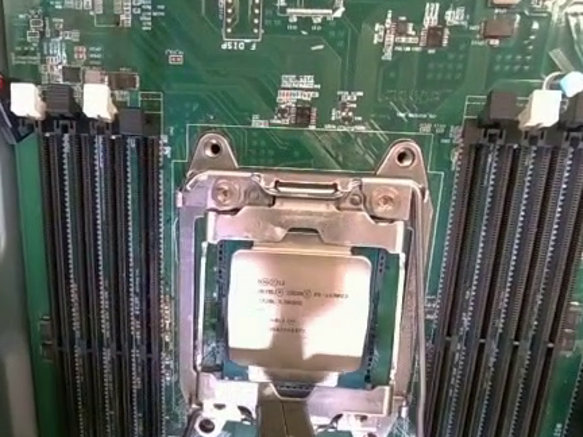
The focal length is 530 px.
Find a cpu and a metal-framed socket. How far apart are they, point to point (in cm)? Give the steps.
Cpu: at (298, 302), depth ≈ 16.2 cm
Metal-framed socket: at (212, 198), depth ≈ 15.8 cm
Gap in the image plane ≈ 4.1 cm
Depth gap = 16.2 - 15.8 = 0.4 cm
Total distance = sqrt(gap in the image plane^2 + depth gap^2) = sqrt(4.1^2 + 0.4^2) = 4.1 cm
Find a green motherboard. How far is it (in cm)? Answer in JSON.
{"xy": [373, 72], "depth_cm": 14.9}
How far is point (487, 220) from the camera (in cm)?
15.4
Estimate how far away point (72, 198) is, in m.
0.168
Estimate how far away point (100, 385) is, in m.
0.184
